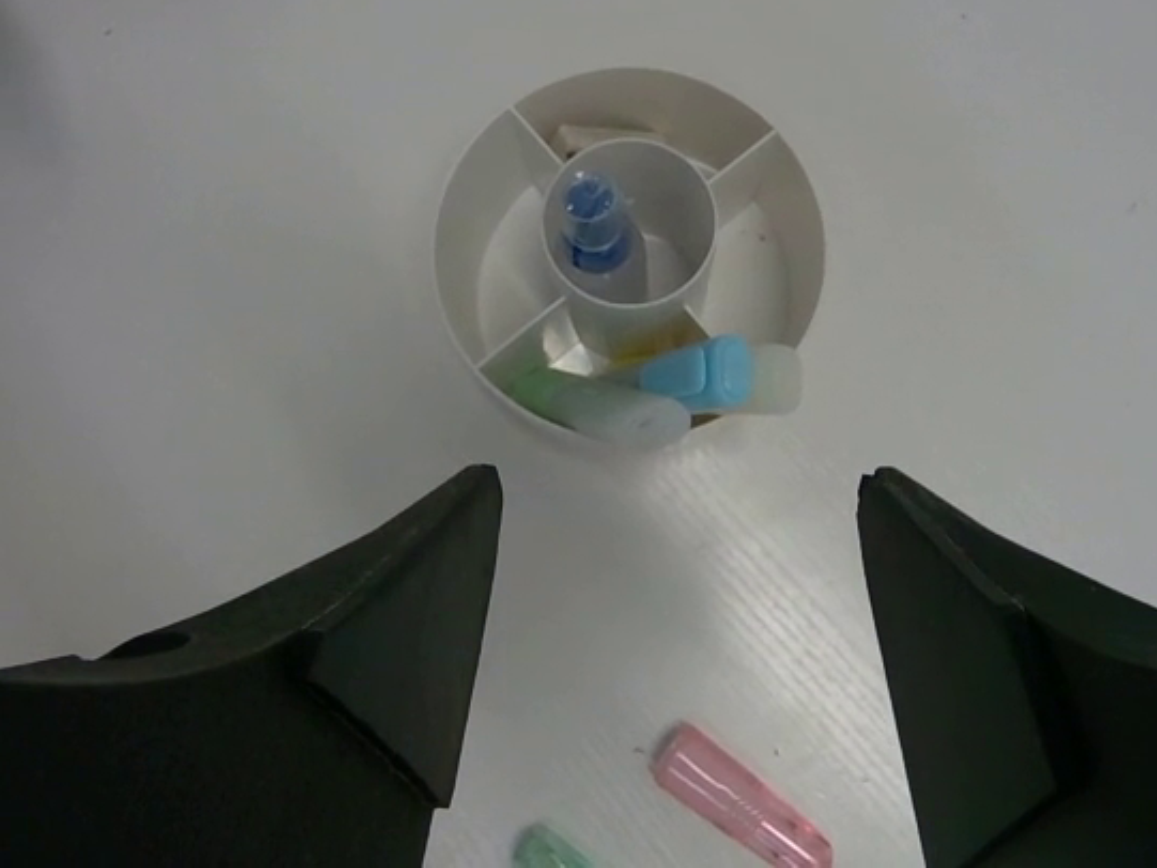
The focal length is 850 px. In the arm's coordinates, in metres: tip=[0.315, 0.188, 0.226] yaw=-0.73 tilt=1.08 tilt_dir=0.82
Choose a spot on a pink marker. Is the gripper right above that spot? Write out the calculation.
Pink marker: at (693, 770)
Going straight down, the gripper lands at: (661, 531)
Error right in the picture ~ 0.014 m
Error up in the picture ~ -0.101 m
Picture right, in the arm's axes = (cos(yaw), sin(yaw)) = (cos(-0.73), sin(-0.73)) = (0.745, -0.667)
Picture up, in the arm's axes = (-sin(yaw), cos(yaw)) = (0.667, 0.745)
Move = error right * picture right + error up * picture up = 0.014 * (0.745, -0.667) + (-0.101) * (0.667, 0.745) = (-0.057, -0.085) m
Target = tip + move = (0.315, 0.188) + (-0.057, -0.085) = (0.258, 0.103) m
Length of the move = sqrt((-0.057)**2 + (-0.085)**2) = 0.102 m
Lined up (within 0.02 m)? 0.102 >= 0.02, so no
